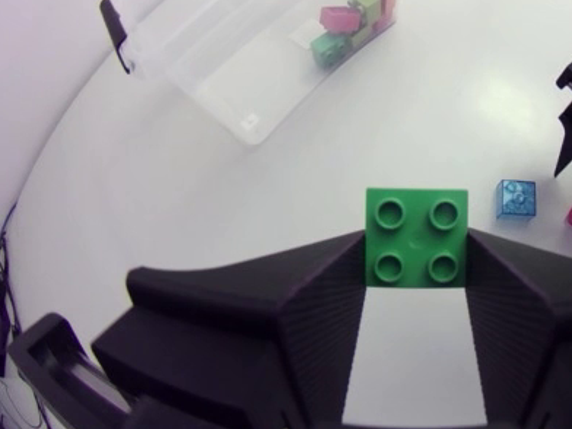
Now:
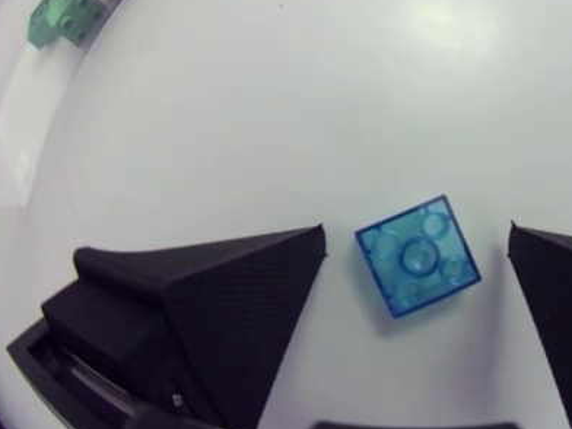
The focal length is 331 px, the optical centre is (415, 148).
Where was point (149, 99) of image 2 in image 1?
[388, 117]
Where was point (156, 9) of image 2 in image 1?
[387, 71]
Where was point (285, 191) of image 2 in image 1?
[458, 169]
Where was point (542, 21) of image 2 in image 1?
hidden
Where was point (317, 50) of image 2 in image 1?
[476, 117]
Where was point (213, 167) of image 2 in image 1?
[425, 154]
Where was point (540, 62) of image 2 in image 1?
hidden
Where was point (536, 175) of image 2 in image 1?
[557, 183]
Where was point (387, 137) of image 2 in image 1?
[501, 157]
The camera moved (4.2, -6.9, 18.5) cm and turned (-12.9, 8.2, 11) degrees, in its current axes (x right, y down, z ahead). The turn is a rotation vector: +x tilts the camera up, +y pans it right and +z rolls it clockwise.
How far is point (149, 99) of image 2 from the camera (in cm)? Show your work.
In image 1: (388, 117)
Lens distortion: too large to triangulate
Depth ≈ 11.8 cm
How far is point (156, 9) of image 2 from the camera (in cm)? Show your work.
In image 1: (387, 71)
Lens distortion: too large to triangulate
Depth ≈ 12.8 cm
